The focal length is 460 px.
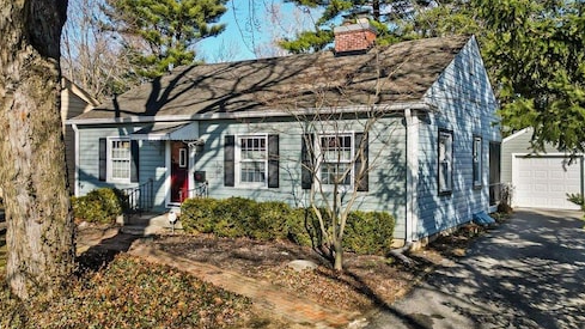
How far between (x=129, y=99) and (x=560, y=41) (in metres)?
14.1

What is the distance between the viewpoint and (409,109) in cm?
994

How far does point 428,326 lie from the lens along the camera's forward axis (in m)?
6.11

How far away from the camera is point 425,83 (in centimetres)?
1066

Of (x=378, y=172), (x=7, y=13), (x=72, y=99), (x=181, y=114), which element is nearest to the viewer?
(x=7, y=13)

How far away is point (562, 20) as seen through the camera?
18.0ft

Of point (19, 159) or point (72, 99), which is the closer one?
point (19, 159)

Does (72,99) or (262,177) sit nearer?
(262,177)

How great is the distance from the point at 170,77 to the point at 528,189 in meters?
15.3

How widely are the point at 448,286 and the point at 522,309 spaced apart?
1334 millimetres

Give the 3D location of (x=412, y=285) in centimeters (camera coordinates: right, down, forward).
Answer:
(204, 206, 792)

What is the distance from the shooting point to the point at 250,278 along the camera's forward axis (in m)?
7.76

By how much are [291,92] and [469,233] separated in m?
6.13

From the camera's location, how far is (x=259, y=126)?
39.7 feet

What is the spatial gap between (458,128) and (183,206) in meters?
7.81

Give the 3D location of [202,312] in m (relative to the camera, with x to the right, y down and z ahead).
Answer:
(-1.17, 1.93, 6.10)

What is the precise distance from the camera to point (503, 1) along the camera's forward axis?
5432mm

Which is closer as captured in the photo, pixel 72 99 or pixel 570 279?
pixel 570 279

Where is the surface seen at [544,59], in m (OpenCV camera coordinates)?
(3.02, -1.26, 5.48)

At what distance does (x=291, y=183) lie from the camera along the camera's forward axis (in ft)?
38.3

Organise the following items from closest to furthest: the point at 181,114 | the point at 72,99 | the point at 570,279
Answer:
the point at 570,279 < the point at 181,114 < the point at 72,99

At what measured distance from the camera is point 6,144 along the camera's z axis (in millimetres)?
5723

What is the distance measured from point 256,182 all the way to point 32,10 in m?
7.35
